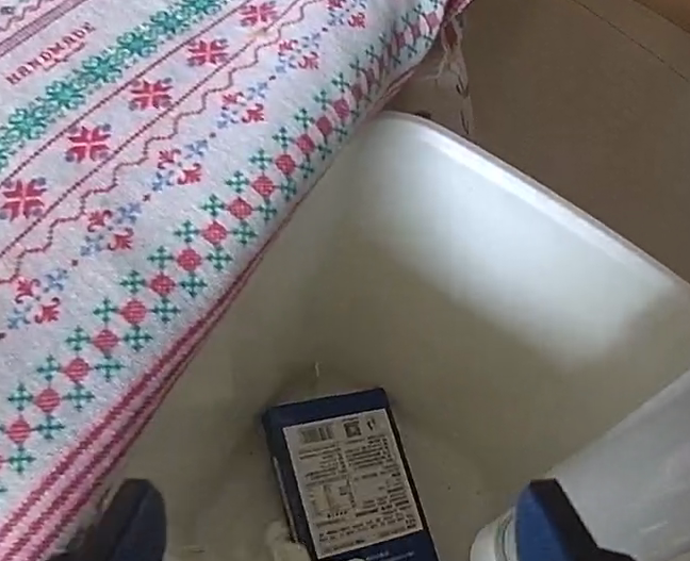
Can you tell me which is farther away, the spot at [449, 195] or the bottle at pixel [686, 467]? The spot at [449, 195].
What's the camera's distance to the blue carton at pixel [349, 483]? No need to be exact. 17 inches.
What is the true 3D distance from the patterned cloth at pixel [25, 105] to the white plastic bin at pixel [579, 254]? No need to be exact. 9 inches.
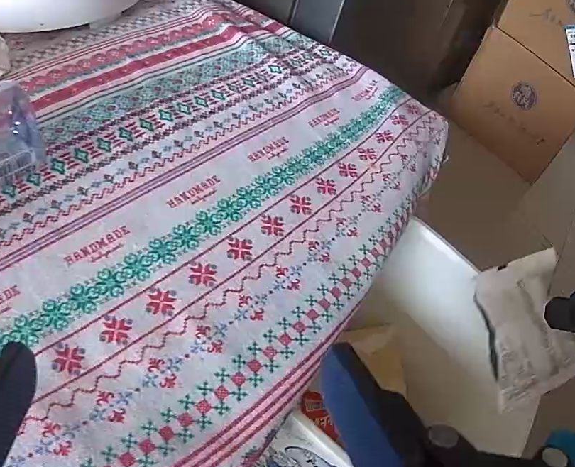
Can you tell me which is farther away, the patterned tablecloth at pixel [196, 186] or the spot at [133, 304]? The patterned tablecloth at pixel [196, 186].
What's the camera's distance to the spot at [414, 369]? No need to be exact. 19 inches.
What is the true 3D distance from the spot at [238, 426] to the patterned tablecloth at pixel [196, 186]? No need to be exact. 6 inches.
